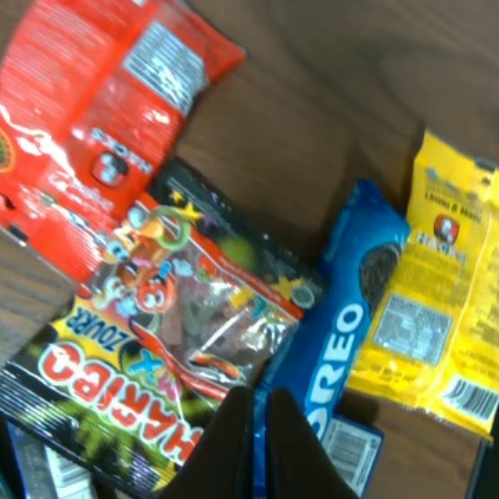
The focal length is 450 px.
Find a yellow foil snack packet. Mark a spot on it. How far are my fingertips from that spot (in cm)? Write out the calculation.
Where the fingertips would meet: pixel (252, 409), depth ≈ 9.5 cm
Yellow foil snack packet: pixel (485, 216), depth ≈ 28.5 cm
Forward = object depth - fingertip depth = 28.5 - 9.5 = 19.0 cm
Right of the fingertips ≈ 14.6 cm
Down from the fingertips ≈ -5.5 cm
Total distance = sqrt(forward^2 + right^2 + down^2) = sqrt(19.0^2 + 14.6^2 + (-5.5)^2) = 24.6 cm
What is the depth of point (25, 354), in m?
0.224
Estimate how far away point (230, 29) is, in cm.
28.4
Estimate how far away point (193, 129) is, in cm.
27.4
